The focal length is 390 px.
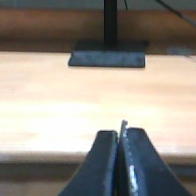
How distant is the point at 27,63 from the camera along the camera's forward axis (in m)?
0.89

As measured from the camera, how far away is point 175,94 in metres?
0.73

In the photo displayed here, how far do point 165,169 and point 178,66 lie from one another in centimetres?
80.0

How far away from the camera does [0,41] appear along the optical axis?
103.7 centimetres

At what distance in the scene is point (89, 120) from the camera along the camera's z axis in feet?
2.14

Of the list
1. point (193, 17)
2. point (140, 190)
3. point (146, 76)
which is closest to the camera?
point (140, 190)

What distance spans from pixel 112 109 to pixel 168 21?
435 mm

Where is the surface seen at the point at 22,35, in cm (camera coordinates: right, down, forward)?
(-20.1, -16.8, 105.4)

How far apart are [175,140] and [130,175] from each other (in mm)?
509

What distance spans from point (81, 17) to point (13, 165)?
0.51m

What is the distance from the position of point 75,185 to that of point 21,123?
0.57 meters

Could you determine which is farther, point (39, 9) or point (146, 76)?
point (39, 9)

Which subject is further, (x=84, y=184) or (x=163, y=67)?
(x=163, y=67)

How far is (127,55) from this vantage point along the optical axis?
911mm

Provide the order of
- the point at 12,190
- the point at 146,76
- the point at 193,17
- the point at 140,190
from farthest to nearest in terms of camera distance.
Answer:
the point at 193,17 > the point at 146,76 > the point at 12,190 > the point at 140,190

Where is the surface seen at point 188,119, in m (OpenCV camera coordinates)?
(0.150, 0.035, 0.651)

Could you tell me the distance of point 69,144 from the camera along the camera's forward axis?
0.59 meters

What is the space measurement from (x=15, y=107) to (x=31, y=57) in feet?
0.83

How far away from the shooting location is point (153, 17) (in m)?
1.02

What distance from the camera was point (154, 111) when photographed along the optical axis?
675mm

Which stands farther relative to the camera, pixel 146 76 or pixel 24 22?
pixel 24 22

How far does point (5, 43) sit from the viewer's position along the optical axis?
1024mm

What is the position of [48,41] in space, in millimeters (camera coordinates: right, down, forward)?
(-131, -148, 1034)
